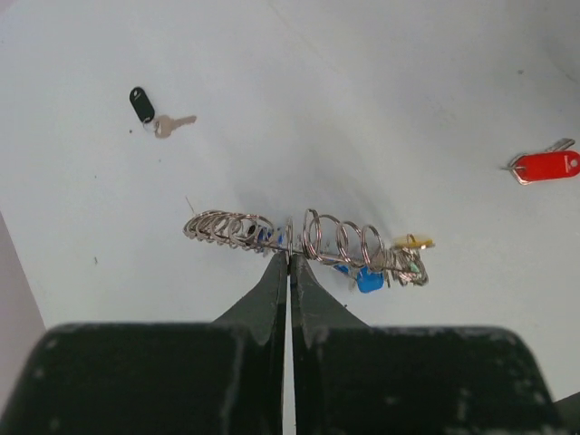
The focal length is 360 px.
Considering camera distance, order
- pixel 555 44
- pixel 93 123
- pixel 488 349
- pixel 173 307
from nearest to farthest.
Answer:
pixel 488 349
pixel 555 44
pixel 173 307
pixel 93 123

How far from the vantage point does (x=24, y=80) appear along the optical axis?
0.461 m

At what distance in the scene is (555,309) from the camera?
28.7 centimetres

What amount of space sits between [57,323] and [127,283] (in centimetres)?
11.1

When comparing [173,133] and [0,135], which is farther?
[0,135]

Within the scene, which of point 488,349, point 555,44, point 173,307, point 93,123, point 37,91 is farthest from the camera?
point 37,91

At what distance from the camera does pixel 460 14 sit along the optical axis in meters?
0.321

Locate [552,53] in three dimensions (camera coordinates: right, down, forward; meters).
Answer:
(0.221, -0.143, 0.299)

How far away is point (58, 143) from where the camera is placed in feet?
1.441

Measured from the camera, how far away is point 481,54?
314mm

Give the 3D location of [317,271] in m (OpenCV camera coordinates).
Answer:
(0.024, 0.049, 0.342)

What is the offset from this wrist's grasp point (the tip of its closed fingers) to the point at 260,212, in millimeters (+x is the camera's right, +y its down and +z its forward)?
(-31, -26, 212)

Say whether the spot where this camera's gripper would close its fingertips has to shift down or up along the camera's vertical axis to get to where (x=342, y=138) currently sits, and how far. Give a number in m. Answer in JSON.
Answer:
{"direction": "up", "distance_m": 0.097}

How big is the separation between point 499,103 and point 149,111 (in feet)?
1.181

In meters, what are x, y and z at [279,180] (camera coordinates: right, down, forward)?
(-0.014, -0.040, 0.358)

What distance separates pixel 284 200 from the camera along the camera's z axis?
0.355 metres

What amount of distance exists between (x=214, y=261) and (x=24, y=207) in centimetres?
27.6

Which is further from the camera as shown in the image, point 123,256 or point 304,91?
point 123,256

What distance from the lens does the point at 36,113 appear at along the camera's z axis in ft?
1.483

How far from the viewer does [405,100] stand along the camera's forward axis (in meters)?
0.330

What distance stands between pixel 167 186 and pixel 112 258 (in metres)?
0.107

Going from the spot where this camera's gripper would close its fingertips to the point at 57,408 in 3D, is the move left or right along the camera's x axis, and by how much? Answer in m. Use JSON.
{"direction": "left", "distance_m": 0.019}

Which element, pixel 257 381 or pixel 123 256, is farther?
pixel 123 256

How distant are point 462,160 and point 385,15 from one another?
160mm

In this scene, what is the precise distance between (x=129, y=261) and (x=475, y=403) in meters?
0.421

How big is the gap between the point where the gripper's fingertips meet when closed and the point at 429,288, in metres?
0.209

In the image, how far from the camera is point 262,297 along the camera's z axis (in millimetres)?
97
